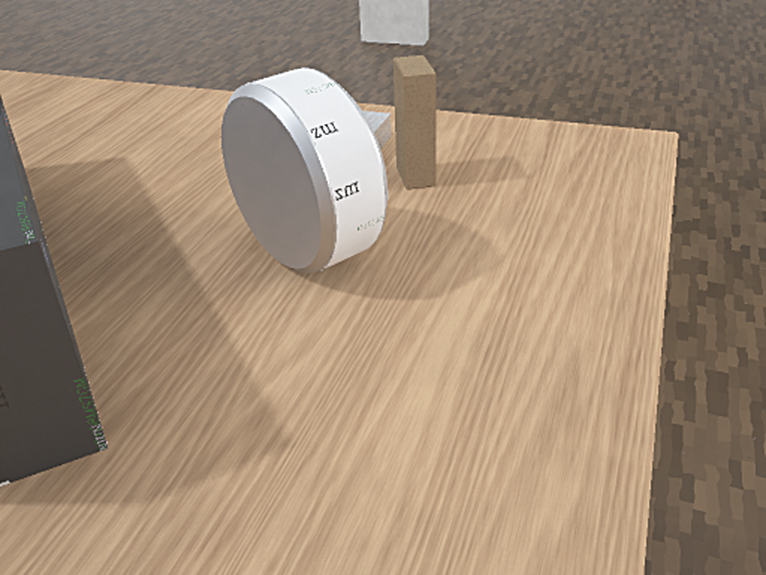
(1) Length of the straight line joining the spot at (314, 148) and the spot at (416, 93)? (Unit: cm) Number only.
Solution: 10.7
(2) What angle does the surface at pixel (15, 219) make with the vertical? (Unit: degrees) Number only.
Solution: 90
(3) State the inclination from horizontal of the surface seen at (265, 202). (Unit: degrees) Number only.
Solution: 90
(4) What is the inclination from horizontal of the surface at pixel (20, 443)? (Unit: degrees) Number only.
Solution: 90
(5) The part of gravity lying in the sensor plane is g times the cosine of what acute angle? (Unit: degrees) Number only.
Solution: 34
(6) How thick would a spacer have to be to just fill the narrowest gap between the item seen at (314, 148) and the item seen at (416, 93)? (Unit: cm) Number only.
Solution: 5.8
